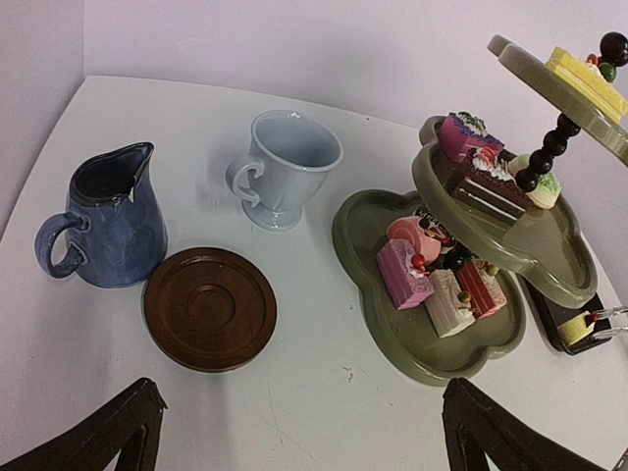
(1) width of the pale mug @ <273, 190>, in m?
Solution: 0.072
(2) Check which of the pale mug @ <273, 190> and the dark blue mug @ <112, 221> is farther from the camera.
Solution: pale mug
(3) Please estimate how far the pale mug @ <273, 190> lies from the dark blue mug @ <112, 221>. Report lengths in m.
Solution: 0.143
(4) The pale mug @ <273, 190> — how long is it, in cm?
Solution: 11.6
